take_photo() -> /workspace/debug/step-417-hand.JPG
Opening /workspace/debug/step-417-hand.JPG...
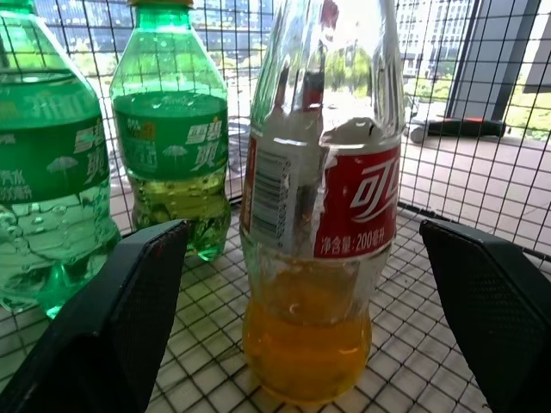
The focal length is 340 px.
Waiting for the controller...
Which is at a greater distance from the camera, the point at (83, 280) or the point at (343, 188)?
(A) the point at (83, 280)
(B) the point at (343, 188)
A
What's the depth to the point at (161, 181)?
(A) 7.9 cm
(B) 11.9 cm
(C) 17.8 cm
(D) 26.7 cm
C
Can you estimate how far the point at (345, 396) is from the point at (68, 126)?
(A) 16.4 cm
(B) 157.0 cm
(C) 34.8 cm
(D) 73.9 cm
A
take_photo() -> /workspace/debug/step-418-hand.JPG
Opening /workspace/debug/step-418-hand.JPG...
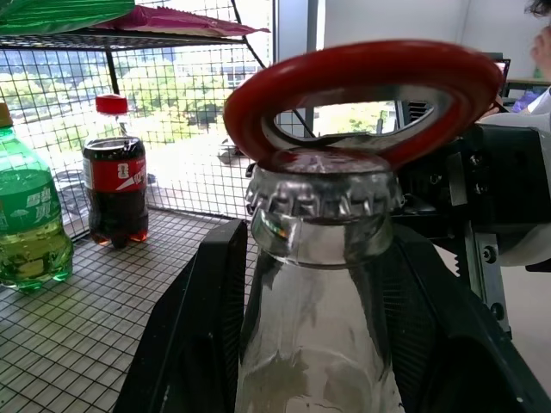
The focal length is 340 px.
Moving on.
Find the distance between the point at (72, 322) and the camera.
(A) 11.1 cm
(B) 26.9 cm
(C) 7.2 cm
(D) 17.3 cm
B
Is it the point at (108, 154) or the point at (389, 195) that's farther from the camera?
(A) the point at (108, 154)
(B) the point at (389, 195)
A
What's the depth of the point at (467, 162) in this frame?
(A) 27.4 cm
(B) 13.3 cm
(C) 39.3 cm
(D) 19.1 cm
B
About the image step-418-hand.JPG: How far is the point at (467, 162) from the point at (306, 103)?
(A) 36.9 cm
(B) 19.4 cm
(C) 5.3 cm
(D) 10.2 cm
D
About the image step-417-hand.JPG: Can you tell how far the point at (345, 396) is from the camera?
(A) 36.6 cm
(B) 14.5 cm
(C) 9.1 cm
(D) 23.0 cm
B
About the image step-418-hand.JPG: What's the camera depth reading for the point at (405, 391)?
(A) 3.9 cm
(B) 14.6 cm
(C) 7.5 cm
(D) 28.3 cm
C
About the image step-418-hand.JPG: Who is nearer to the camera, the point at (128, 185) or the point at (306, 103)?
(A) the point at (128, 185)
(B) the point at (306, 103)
B
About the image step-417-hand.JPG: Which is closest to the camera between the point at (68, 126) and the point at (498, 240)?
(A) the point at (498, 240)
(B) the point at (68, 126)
A
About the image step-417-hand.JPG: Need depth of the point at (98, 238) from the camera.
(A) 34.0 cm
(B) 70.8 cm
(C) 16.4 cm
C
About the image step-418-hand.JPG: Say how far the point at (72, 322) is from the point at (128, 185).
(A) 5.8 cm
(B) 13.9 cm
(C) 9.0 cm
B
